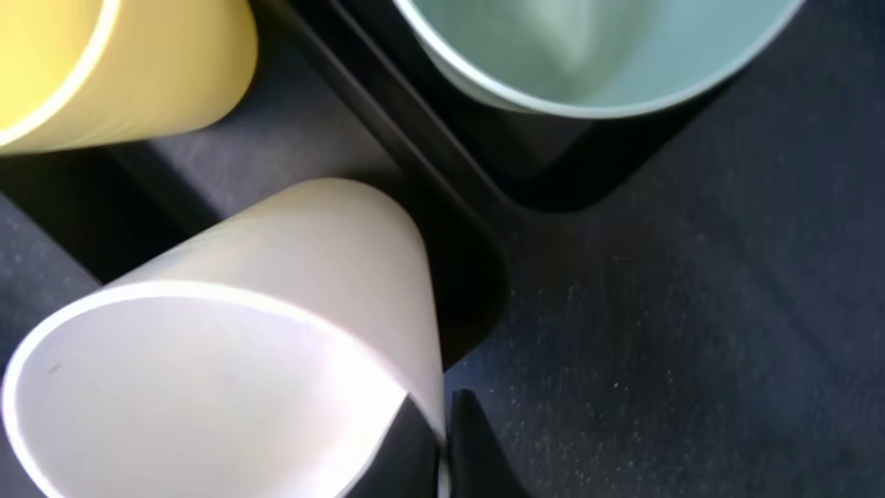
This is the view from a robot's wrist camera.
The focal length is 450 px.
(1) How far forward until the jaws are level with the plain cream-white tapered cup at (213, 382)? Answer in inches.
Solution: 0.3 in in the pointing direction.
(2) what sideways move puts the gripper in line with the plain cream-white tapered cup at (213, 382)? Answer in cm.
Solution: It's 5.4 cm to the left.
